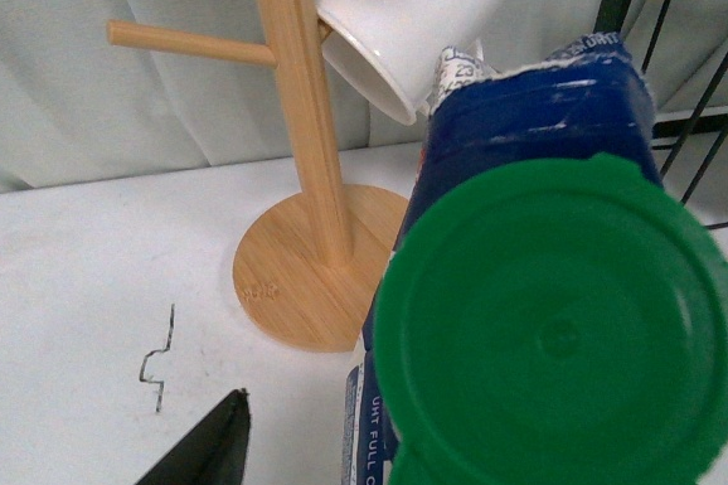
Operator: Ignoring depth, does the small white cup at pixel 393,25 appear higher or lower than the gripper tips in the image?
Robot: The small white cup at pixel 393,25 is higher in the image.
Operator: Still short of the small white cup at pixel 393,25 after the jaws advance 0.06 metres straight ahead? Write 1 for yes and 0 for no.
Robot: 1
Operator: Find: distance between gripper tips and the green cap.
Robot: It measures 0.051 metres.
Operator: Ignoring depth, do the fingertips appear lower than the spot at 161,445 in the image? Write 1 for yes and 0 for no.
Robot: 0.
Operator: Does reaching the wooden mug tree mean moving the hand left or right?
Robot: Looks like left.
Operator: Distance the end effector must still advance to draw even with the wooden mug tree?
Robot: Roughly 0.191 metres.
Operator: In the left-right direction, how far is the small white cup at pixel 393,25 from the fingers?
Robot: For the small white cup at pixel 393,25: 0.010 metres right.
